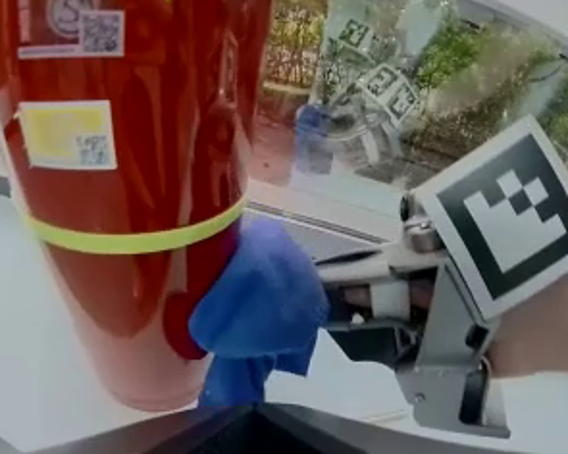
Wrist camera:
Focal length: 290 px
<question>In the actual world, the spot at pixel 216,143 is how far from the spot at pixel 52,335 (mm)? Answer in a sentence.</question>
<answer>The segment joining the spot at pixel 216,143 and the spot at pixel 52,335 has a length of 292 millimeters.</answer>
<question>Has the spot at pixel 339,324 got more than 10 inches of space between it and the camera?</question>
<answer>no</answer>
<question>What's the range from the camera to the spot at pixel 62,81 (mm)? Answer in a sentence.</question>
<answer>The spot at pixel 62,81 has a depth from the camera of 66 millimeters.</answer>
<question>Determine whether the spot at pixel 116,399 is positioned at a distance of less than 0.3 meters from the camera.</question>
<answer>yes</answer>
